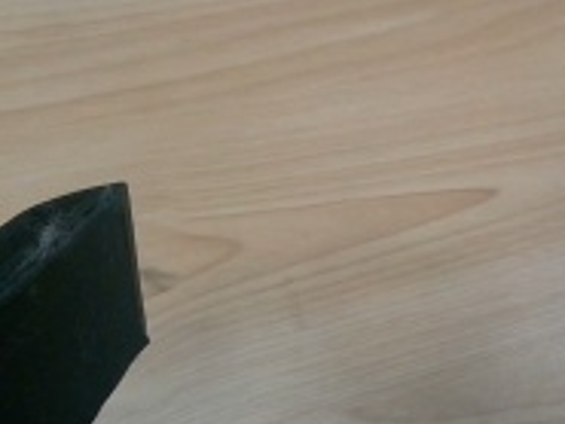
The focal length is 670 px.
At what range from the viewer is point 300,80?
21.3 centimetres

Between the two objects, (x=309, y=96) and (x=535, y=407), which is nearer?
(x=535, y=407)

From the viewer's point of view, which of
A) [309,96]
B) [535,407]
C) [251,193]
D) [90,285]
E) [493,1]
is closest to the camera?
[90,285]

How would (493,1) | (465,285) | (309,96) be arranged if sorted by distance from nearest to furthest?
1. (465,285)
2. (309,96)
3. (493,1)

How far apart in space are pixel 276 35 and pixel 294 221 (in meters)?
0.079

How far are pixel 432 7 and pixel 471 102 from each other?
0.165 ft

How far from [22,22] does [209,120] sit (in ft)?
0.261

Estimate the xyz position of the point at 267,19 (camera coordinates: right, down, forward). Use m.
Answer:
(-0.005, -0.067, 0.233)

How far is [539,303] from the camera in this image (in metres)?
0.161

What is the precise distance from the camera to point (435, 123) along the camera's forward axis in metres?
0.200

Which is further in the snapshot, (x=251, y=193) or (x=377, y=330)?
(x=251, y=193)

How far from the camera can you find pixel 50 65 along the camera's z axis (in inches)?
8.76

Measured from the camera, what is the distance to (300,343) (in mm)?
159

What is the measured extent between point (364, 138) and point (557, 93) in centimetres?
6.8

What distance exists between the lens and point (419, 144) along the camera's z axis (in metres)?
0.195

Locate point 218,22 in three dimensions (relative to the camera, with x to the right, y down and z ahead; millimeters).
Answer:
(-21, -65, 233)

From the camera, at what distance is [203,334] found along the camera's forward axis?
16.3 centimetres

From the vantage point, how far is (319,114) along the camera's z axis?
20.4cm

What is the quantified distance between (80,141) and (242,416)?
0.315 ft

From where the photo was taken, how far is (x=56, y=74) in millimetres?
220

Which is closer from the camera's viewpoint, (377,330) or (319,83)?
(377,330)

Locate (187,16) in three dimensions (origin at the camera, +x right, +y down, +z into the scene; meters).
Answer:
(-0.032, -0.067, 0.235)

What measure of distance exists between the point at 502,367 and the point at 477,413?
0.043 ft
